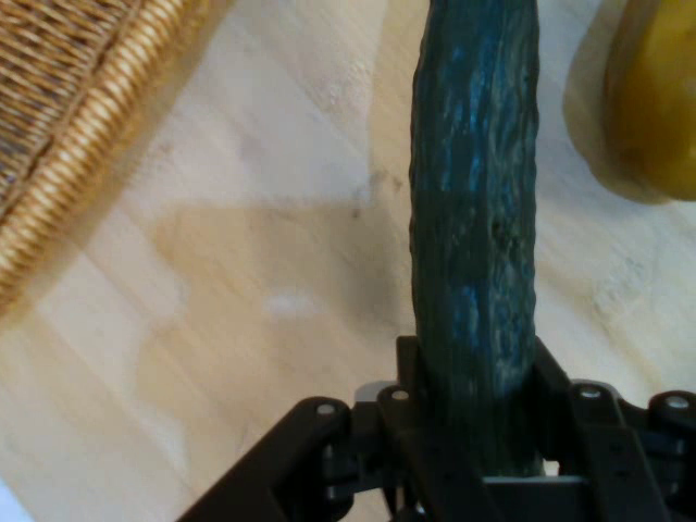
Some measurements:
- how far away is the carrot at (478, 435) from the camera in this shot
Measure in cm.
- I don't see the carrot anywhere in the frame.
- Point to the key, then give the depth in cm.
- I can't find the key in this picture.
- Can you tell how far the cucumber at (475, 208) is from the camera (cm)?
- 14.5 centimetres.
